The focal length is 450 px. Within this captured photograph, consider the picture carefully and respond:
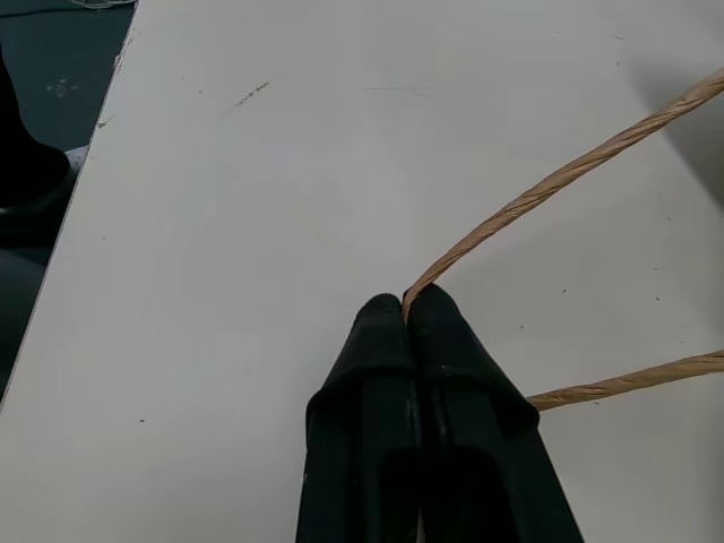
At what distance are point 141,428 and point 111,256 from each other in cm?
5.2

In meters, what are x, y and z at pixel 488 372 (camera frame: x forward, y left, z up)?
(0.066, -0.019, -0.015)

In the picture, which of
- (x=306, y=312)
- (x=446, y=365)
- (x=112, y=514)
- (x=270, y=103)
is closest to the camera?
(x=446, y=365)

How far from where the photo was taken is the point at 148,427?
4.03 inches

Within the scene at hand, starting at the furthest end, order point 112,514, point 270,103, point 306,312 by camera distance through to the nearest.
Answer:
1. point 270,103
2. point 306,312
3. point 112,514

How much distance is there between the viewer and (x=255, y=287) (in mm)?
123

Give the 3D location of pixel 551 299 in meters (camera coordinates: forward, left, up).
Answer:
(0.109, -0.047, -0.006)

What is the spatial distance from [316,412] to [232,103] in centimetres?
13.3

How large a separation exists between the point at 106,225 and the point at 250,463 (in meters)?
0.083

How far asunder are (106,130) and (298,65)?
75 mm

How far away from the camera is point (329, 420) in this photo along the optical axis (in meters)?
0.064

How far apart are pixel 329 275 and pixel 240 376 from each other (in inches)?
1.42

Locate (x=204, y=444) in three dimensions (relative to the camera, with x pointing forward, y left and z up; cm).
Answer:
(10.1, 3.5, -3.9)

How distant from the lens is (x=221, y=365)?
0.363 ft

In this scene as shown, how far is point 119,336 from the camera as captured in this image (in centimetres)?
11.4

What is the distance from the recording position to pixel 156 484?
0.096 metres

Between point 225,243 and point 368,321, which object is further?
point 225,243

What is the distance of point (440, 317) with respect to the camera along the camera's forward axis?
78 mm

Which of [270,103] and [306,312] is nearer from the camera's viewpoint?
[306,312]

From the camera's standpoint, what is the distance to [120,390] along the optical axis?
0.106m

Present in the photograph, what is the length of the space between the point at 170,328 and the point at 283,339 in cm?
3.0

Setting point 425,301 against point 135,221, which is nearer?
point 425,301

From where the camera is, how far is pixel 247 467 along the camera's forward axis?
9.9cm
